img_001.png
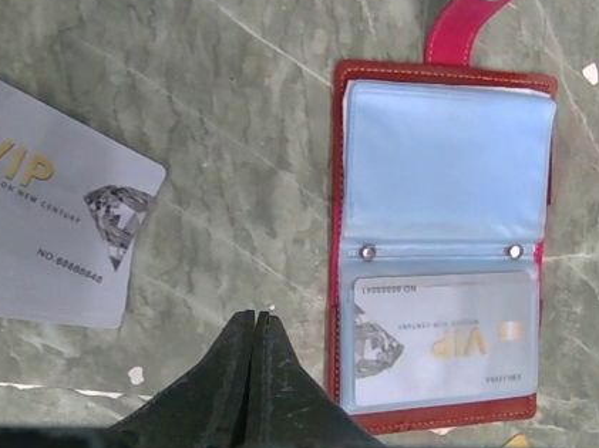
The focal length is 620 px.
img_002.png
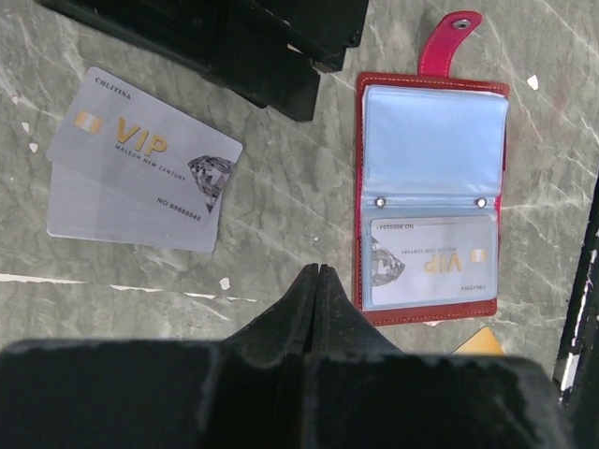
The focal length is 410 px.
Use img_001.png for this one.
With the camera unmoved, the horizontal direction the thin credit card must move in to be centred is left.
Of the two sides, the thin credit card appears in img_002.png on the right.
